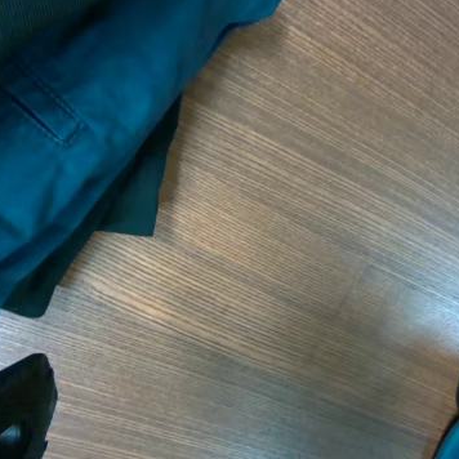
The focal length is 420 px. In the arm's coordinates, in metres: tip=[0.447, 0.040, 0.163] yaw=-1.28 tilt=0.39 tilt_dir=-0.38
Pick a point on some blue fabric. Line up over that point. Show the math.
Blue fabric: at (5, 179)
Going straight down, the gripper lands at: (188, 240)
Error right in the picture ≈ -0.078 m
Error up in the picture ≈ 0.041 m
Picture right, in the arm's axes = (cos(yaw), sin(yaw)) = (cos(-1.28), sin(-1.28)) = (0.287, -0.958)
Picture up, in the arm's axes = (-sin(yaw), cos(yaw)) = (0.958, 0.287)
Move = error right × picture right + error up × picture up = -0.078 × (0.287, -0.958) + 0.041 × (0.958, 0.287) = (0.017, 0.086) m
New position = tip + move = (0.447, 0.040) + (0.017, 0.086) = (0.464, 0.126) m
Length of the move = √(0.017² + 0.086²) = 0.088 m
Lined up already (within 0.02 m)? 0.088 ≥ 0.02, so no
